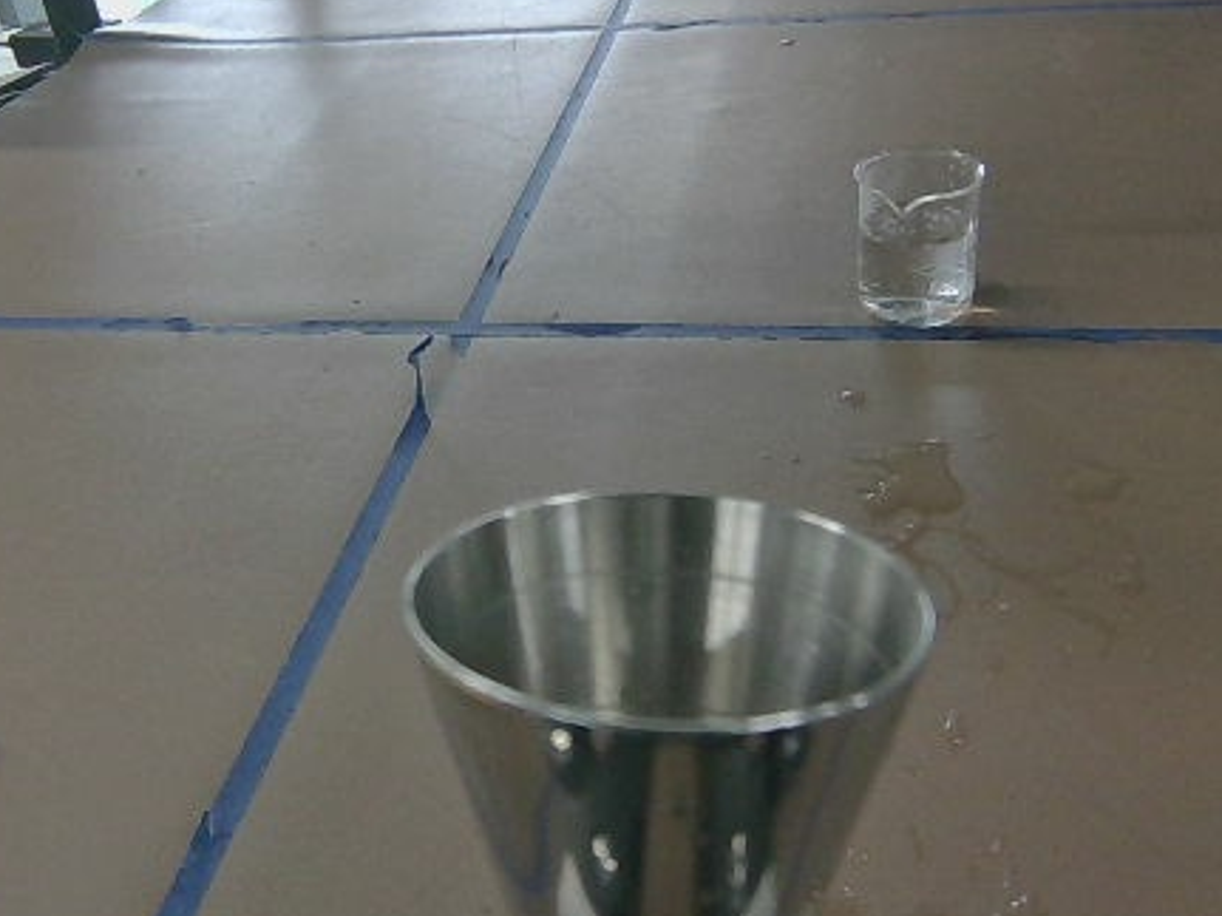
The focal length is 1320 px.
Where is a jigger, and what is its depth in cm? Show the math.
Location: (693, 820)
Opposite edges: (457, 760), (877, 760)
Apparent size = 877 - 457 = 420 px
Physical size ≈ 5.9 cm
Depth = focal length × physical size / apparent size = 1320 × 5.9 / 420 = 18.5 cm
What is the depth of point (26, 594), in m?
0.448
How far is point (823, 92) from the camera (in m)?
0.759
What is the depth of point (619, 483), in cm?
46.5
